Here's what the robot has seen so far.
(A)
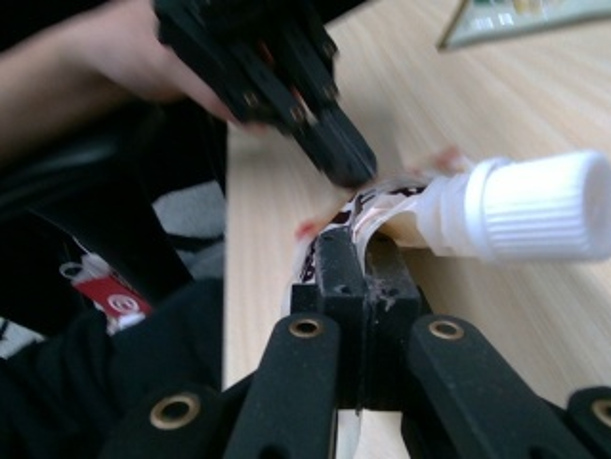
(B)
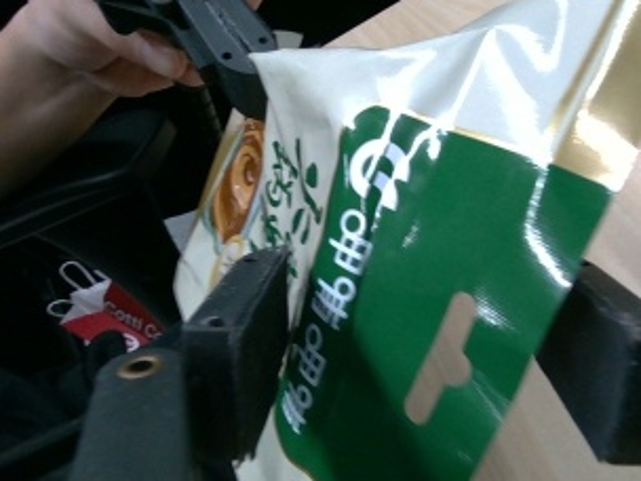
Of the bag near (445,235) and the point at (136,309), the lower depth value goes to the bag near (445,235).
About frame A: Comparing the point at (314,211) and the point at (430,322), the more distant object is the point at (314,211).
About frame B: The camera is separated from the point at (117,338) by 391 millimeters.
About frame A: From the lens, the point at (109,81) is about 260 millimeters away.
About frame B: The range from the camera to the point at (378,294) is 97 millimeters.
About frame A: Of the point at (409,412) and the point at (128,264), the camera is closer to the point at (409,412).
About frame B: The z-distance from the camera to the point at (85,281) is 1167 millimeters.
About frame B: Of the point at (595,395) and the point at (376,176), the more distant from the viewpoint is the point at (376,176).
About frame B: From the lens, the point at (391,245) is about 96 millimeters away.
